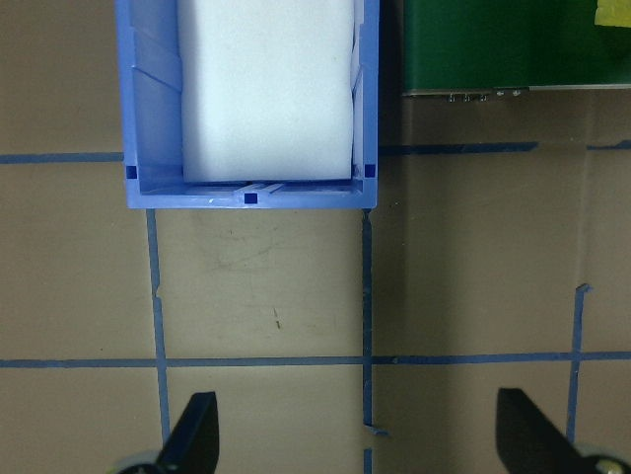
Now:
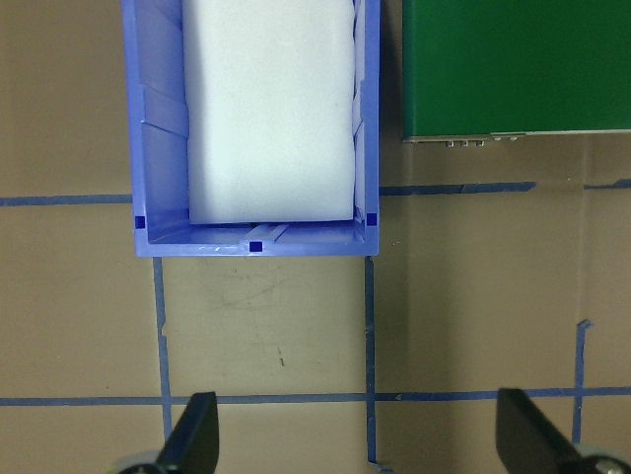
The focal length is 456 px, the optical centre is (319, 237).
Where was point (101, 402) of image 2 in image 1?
[95, 364]
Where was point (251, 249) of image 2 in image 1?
[246, 201]
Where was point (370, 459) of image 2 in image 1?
[366, 422]
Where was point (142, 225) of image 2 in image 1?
[134, 175]
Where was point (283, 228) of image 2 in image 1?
[279, 185]
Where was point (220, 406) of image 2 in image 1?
[216, 370]
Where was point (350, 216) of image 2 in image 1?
[348, 175]
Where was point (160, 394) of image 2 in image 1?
[154, 356]
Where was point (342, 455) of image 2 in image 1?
[338, 418]
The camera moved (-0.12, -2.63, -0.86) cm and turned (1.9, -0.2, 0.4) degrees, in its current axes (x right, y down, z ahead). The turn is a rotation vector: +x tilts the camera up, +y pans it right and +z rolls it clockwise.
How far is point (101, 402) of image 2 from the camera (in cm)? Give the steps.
In image 1: (95, 364)
Lens distortion: small
Without the rotation = (95, 364) rotated by (-1.9, 0.2, -0.4) degrees = (96, 382)
Parallax in y = 382 - 402 = -20 px
Pixels from centre = 382 - 237 = 145 px
Depth = (focal length * move down - pixels from centre * move ahead) / parallax = (456 * (-2.63) - 145 * (-0.86)) / (-20) = (-1199.28 - (-124.7)) / (-20) = -1074.58 / (-20) = 53.7 cm
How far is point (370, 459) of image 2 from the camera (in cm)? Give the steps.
In image 1: (366, 422)
Lens distortion: small
Without the rotation = (366, 422) rotated by (-1.9, 0.2, -0.4) degrees = (370, 440)
Parallax in y = 440 - 459 = -19 px
Pixels from centre = 440 - 237 = 203 px
Depth = (focal length * move down - pixels from centre * move ahead) / parallax = (456 * (-2.63) - 203 * (-0.86)) / (-19) = (-1199.28 - (-174.58)) / (-19) = -1024.7 / (-19) = 53.9 cm
